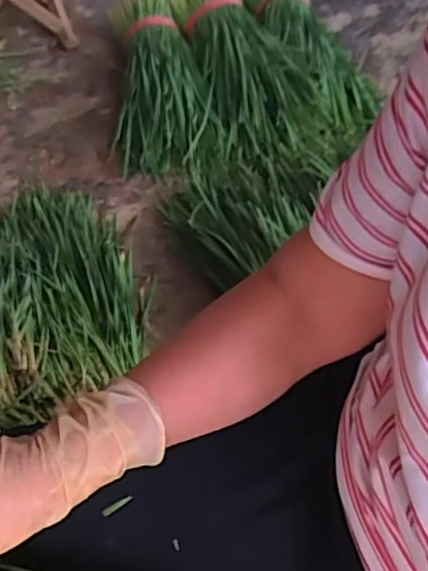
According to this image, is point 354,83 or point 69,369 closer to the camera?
point 69,369

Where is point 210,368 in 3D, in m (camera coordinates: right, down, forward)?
(-0.002, 0.051, 0.366)

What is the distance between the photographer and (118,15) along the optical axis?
1241 mm

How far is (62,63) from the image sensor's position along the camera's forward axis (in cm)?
134.7

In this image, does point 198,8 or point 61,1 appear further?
point 61,1

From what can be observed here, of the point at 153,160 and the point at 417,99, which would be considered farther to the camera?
the point at 153,160

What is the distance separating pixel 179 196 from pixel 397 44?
0.689 meters

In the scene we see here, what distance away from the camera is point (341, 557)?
37.6 cm

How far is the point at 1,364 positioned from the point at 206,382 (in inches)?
13.76

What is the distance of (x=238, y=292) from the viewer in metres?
0.398

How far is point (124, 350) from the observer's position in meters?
0.830

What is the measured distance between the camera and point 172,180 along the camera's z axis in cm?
109.8

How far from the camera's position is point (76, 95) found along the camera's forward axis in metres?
1.267

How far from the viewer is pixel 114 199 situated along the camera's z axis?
1.071 m

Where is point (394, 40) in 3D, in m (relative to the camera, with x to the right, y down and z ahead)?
(0.401, -0.545, 1.419)

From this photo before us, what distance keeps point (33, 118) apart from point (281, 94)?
48.3 cm

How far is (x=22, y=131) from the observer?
1.181m

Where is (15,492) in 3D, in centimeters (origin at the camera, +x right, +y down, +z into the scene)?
(-10.0, 10.4, 29.6)

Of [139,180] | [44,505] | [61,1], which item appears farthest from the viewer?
[61,1]

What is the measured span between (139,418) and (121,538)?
14.3 centimetres

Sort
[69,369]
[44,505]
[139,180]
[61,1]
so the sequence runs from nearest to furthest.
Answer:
[44,505]
[69,369]
[139,180]
[61,1]

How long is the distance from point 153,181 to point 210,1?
0.450m

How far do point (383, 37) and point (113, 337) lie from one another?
99.5 cm
